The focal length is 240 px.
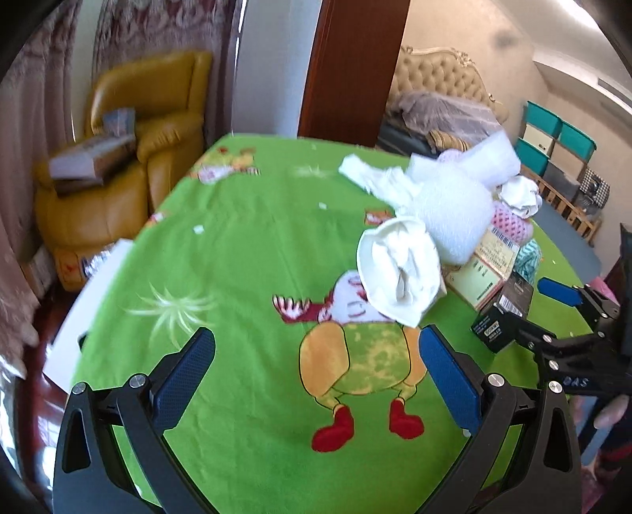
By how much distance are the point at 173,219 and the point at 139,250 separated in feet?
0.190

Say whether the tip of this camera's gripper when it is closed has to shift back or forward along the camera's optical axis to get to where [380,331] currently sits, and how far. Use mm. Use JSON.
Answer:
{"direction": "forward", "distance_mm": 47}

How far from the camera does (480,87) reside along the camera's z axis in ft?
5.460

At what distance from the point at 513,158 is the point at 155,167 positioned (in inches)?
39.96

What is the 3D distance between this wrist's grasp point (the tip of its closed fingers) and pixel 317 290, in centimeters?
6.8

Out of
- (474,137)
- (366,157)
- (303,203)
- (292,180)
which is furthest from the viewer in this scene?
(474,137)

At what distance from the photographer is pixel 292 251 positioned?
0.226 meters

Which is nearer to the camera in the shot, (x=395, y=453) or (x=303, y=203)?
(x=395, y=453)

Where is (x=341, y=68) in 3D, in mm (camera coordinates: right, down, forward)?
(72, -587, 572)

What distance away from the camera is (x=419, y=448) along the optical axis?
4.43 inches

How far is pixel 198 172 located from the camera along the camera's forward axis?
1.042ft

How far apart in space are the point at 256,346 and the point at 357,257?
0.102 m

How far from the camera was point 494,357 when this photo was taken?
0.547 ft

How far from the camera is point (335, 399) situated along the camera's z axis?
13.6 centimetres

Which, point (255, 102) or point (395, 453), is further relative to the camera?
point (255, 102)

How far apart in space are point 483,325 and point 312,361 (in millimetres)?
150

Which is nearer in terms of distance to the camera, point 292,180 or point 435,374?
point 435,374

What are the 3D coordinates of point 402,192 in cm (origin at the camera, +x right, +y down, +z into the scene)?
(8.6, -7.1, 23.3)

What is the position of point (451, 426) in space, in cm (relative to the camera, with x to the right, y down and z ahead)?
(9.3, 11.5, 12.4)

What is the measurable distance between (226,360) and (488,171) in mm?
331

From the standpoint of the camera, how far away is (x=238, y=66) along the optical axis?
103.0cm

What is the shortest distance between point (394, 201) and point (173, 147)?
2.932 feet

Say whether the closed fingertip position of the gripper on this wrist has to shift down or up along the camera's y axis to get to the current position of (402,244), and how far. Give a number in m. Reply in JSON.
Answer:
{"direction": "up", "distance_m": 0.047}

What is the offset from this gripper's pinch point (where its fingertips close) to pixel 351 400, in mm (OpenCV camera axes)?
(22, 54, 6)

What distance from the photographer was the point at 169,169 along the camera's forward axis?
0.737m

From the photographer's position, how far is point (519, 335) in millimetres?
143

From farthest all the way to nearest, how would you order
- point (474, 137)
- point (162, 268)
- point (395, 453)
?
point (474, 137) → point (162, 268) → point (395, 453)
